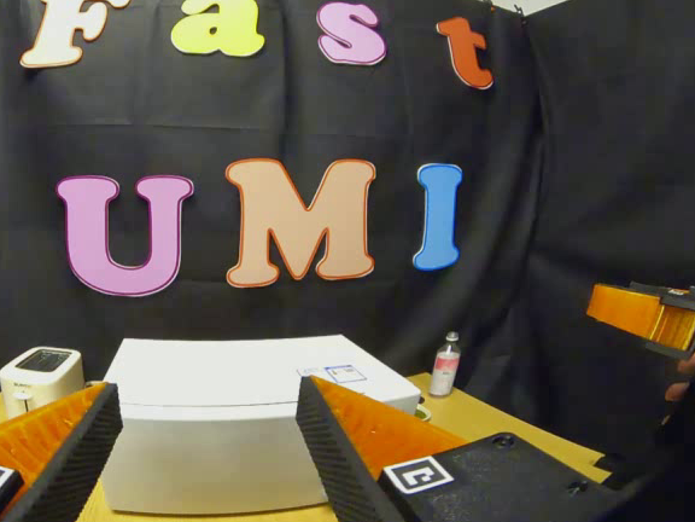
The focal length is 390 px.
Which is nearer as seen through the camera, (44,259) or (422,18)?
(44,259)

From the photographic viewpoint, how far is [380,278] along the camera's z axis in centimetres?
90.6

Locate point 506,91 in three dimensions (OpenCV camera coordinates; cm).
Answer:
(53.8, -53.2, 102.0)

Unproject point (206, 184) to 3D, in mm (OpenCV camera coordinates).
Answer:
(-283, -178, 733)

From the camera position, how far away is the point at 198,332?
758 millimetres

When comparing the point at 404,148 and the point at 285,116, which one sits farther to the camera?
the point at 404,148

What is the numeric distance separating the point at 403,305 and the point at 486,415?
0.380 m

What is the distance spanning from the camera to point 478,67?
100.0 centimetres

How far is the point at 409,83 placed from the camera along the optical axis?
90.4 cm

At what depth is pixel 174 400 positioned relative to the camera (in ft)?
1.256

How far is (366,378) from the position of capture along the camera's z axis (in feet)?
1.649

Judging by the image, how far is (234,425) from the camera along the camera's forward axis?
37.0 cm

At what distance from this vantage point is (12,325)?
0.597m

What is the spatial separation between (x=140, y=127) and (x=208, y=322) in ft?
1.629

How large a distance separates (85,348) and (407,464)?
32.37 inches

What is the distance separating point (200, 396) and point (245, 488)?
149 millimetres

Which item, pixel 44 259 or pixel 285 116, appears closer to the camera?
pixel 44 259
